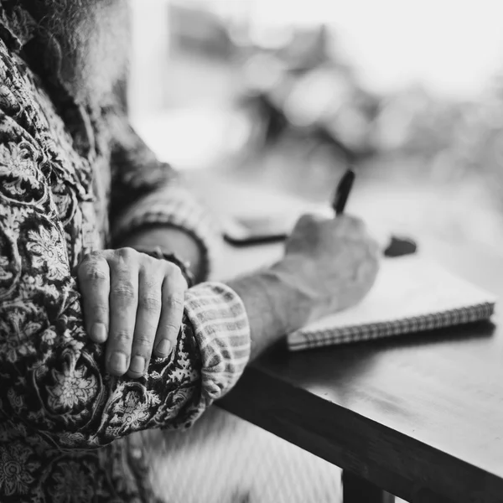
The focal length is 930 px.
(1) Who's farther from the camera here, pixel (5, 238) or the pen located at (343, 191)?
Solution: The pen located at (343, 191) is more distant.
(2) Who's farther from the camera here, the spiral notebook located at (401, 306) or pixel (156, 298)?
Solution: The spiral notebook located at (401, 306) is more distant.
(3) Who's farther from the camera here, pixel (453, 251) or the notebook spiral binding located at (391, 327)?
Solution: Pixel (453, 251) is more distant.
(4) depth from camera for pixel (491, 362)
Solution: 32.2 inches.
